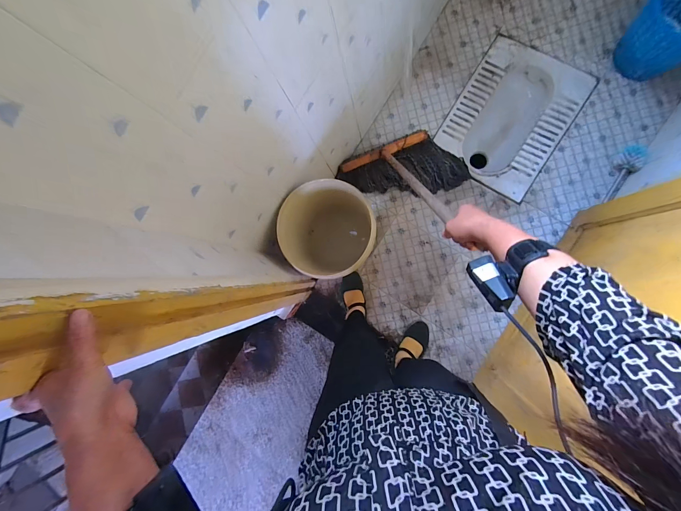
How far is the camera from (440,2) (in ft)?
4.795

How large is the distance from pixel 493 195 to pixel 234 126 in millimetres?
1092

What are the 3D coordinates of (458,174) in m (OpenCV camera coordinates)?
(0.514, -0.353, 1.295)

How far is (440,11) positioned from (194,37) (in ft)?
4.972

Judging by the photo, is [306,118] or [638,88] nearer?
[306,118]

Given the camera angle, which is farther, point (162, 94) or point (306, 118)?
point (306, 118)

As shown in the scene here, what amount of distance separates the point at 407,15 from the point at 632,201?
3.334ft

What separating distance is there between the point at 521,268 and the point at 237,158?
1.979ft

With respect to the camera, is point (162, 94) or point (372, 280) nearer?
point (162, 94)

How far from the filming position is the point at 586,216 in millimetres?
1165

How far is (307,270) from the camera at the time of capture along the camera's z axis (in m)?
1.157

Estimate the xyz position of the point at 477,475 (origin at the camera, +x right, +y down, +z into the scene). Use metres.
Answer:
(0.094, 0.151, 0.205)

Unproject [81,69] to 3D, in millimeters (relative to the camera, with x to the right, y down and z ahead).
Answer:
(-307, -220, 353)

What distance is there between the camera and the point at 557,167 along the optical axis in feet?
4.230

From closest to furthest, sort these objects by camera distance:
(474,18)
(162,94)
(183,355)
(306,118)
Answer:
(162,94) → (306,118) → (474,18) → (183,355)

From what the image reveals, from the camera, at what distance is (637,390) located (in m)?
0.213

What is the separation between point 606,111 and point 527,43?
481mm

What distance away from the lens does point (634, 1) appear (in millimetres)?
1339

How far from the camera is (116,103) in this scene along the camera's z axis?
406 mm

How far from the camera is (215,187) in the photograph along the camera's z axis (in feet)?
2.206

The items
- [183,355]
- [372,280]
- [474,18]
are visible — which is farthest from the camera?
[183,355]

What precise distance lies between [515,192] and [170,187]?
4.302 feet

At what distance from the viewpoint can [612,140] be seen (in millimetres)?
1291
